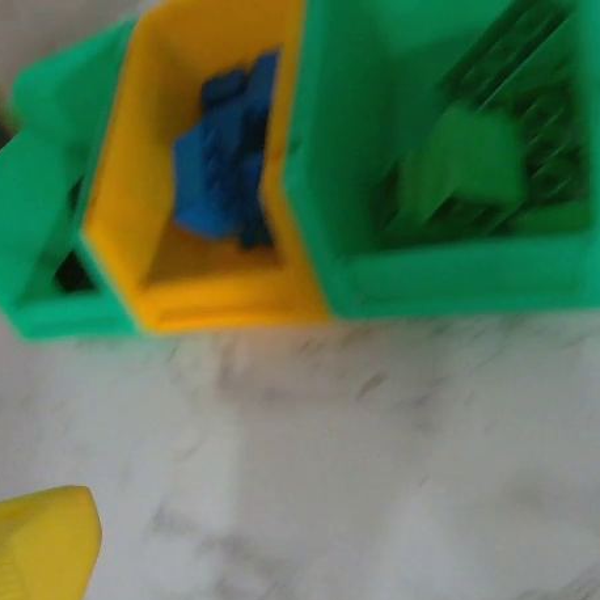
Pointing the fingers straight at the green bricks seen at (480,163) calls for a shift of 0.05m to the right and 0.04m up.
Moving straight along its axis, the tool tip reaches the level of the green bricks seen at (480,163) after 0.14m.
